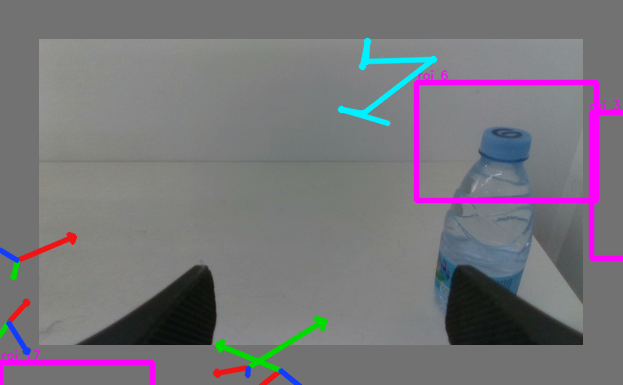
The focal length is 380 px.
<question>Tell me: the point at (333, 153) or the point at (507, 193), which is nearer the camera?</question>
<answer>Looking at the point at (333, 153) and the point at (507, 193), what sits nearer the lens is the point at (507, 193).</answer>
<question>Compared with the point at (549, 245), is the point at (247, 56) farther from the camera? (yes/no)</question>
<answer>No.</answer>
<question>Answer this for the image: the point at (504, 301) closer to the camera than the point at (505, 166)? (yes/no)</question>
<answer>Yes.</answer>
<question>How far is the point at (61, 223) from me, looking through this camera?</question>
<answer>The range from the camera to the point at (61, 223) is 0.463 metres.</answer>
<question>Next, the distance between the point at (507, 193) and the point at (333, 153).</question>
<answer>The actual distance between the point at (507, 193) and the point at (333, 153) is close to 0.394 metres.</answer>
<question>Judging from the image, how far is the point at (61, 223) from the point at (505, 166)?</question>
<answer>Taking depth into account, the point at (61, 223) and the point at (505, 166) are 0.478 metres apart.</answer>
